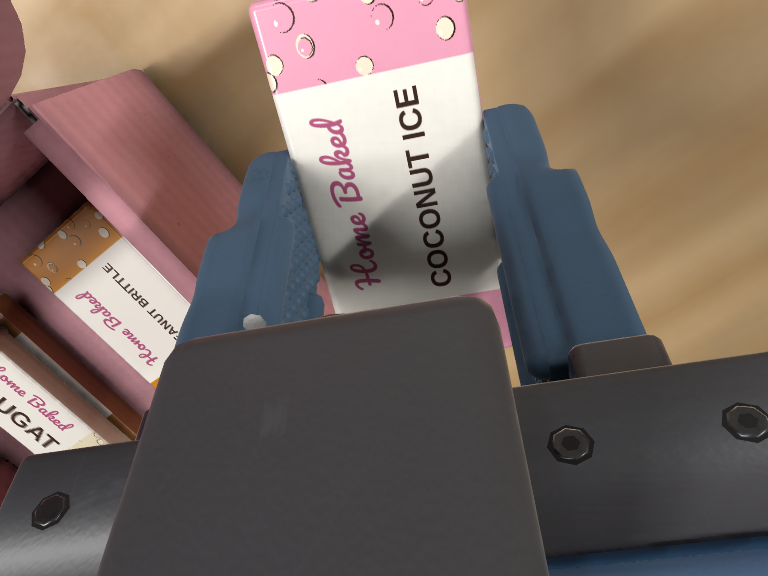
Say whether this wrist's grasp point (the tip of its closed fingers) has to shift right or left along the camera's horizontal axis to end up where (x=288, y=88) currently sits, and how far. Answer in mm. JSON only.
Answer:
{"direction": "left", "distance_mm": 24}

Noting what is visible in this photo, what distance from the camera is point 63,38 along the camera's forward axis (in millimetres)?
263

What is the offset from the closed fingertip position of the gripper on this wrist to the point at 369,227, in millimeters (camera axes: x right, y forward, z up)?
(-6, -2, -12)

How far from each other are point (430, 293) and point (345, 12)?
0.07m

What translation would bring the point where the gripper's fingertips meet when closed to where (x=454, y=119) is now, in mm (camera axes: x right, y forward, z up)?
(13, -16, 10)

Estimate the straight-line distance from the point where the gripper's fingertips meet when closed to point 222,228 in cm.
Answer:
11.5

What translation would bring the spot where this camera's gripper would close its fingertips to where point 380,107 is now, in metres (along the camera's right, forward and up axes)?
(-0.004, -0.016, 0.013)

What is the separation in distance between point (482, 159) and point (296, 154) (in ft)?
0.14

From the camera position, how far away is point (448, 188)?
0.486 ft

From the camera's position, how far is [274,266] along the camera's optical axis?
11.9cm

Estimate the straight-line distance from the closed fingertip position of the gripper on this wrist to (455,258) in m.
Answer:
0.02

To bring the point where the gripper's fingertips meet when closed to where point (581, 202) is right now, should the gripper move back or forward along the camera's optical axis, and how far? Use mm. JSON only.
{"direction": "back", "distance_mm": 45}

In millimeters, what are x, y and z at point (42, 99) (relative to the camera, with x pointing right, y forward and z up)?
(-111, 207, 61)

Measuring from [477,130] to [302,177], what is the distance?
4.1cm

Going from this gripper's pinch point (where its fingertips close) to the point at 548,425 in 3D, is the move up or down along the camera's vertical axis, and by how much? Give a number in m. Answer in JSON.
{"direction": "down", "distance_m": 0.042}

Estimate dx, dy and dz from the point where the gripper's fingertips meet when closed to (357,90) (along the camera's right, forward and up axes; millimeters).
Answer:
(-9, -18, 16)

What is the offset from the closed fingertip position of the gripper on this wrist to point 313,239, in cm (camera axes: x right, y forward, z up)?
(-2.0, 0.0, -1.5)

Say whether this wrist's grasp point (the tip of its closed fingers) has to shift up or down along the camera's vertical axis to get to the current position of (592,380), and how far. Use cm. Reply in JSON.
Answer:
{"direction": "down", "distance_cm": 3.7}

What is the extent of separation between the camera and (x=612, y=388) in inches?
2.81

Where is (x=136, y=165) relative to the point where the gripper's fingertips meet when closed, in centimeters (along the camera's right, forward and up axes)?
(-9.0, 6.8, 1.6)
